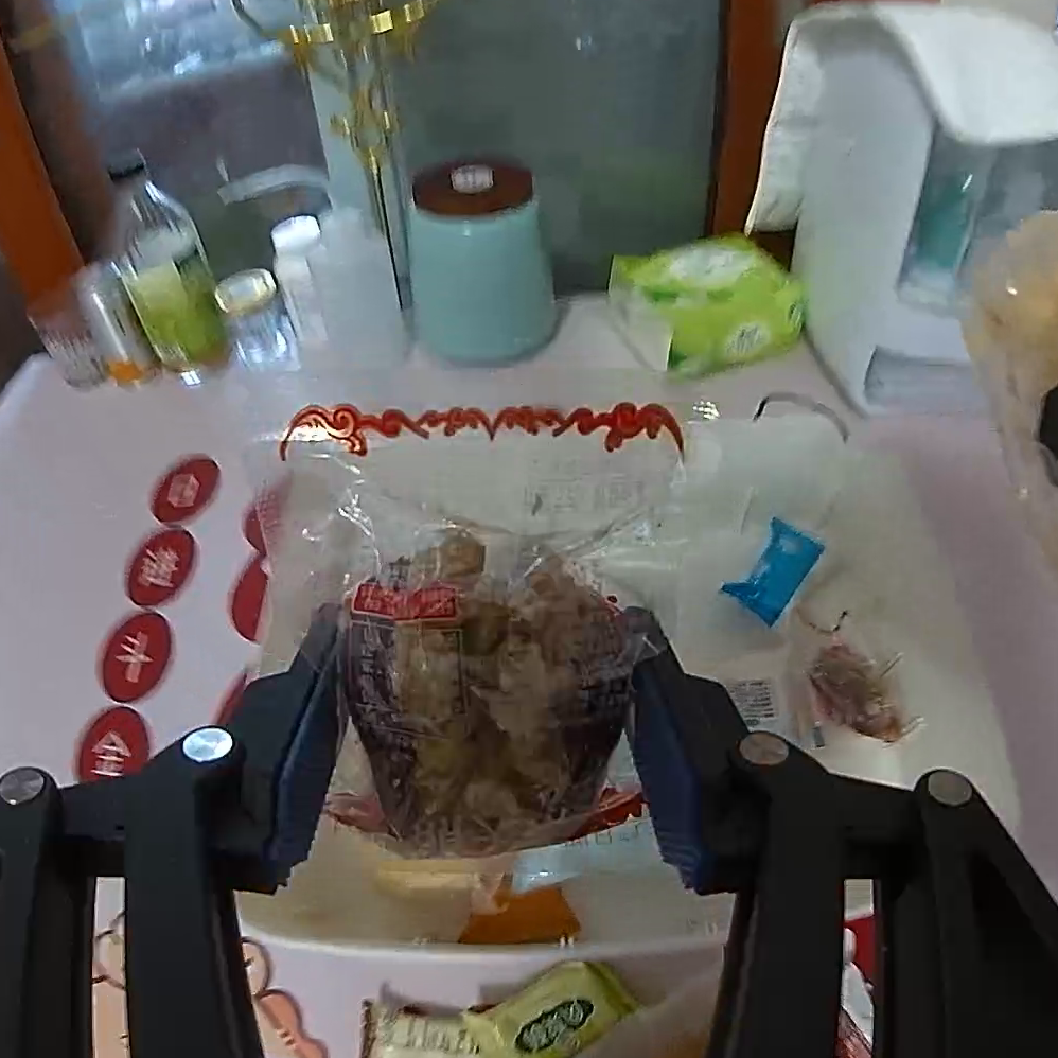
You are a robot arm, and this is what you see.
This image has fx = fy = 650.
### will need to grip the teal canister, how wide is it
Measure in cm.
10.0

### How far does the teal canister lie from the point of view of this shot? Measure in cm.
43.0

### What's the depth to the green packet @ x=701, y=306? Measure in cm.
43.7

